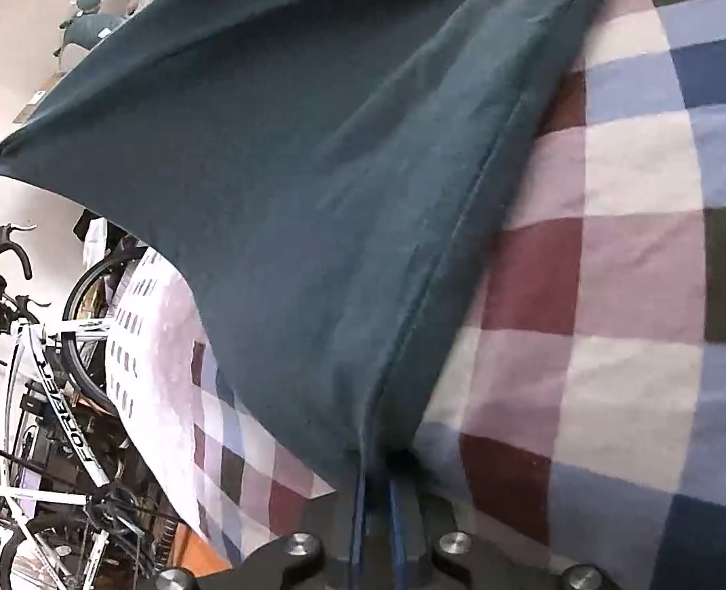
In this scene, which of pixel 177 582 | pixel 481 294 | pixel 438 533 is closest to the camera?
pixel 177 582

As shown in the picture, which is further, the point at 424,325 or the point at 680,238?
the point at 424,325

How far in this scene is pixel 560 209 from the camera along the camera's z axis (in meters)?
0.089

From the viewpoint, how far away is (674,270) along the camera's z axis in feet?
0.211

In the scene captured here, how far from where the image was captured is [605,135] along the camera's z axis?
0.084 m

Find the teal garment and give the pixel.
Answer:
(285, 155)

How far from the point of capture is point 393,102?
0.134 m

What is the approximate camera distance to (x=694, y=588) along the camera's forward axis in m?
0.042

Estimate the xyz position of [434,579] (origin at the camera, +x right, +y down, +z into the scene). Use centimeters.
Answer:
(1.3, 5.2, 6.3)

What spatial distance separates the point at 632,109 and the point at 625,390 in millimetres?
67

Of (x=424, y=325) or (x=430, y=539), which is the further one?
(x=424, y=325)

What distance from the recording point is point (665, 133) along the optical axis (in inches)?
2.77

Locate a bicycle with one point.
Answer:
(55, 372)

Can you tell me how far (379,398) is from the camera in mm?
105

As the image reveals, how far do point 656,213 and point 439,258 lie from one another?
0.053 metres

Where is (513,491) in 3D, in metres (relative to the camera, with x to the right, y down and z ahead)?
(0.034, 0.043, 0.082)

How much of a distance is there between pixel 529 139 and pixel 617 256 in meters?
0.042

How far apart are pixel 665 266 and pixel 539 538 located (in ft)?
0.211

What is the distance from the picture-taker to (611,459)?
6.5cm
